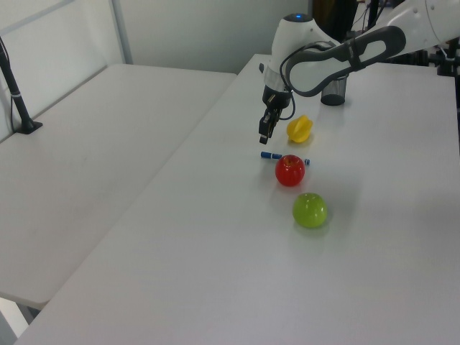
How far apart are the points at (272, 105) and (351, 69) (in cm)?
26.9
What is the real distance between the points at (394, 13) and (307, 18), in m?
0.205
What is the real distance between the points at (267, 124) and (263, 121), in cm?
1.3
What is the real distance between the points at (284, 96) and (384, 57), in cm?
29.8
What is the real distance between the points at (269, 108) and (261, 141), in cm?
11.2
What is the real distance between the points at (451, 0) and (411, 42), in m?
0.096
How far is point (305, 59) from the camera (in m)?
0.938
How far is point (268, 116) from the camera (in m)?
1.147
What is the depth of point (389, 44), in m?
0.858
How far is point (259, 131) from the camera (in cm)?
117.8
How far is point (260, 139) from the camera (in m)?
1.218
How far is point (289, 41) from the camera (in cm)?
101.6
